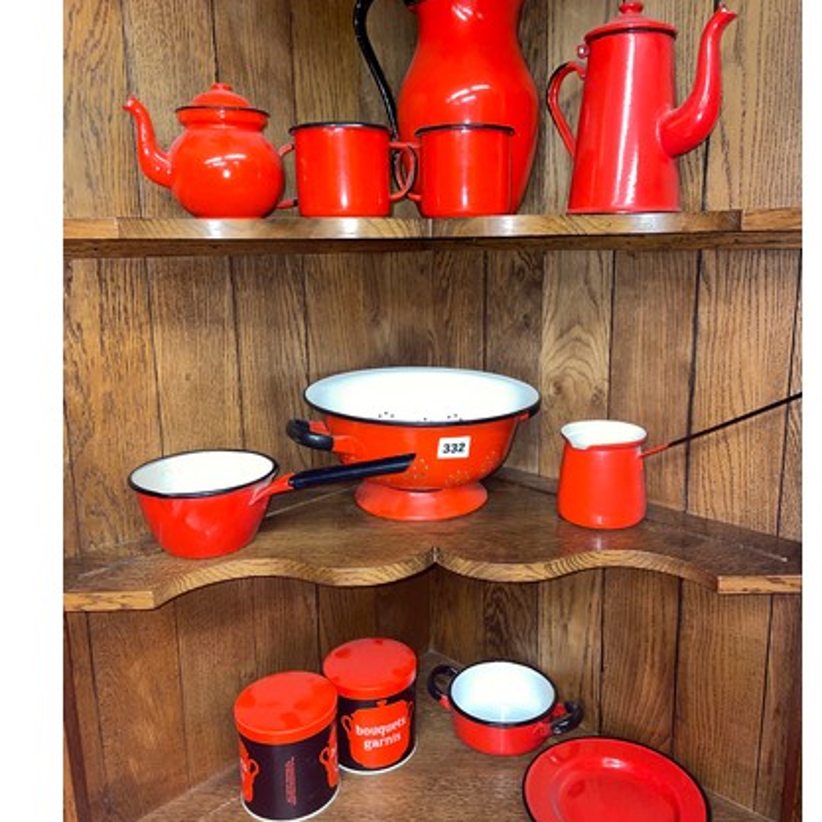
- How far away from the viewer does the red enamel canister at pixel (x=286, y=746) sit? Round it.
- 122 cm
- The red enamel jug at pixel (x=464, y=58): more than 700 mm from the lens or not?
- yes
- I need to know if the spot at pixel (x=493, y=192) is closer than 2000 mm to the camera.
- yes
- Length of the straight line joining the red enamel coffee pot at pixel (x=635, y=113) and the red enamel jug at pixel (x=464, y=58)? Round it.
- 18 cm
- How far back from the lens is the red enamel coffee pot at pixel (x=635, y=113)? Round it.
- 108 cm
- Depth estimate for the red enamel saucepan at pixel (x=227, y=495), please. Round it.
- 114 cm
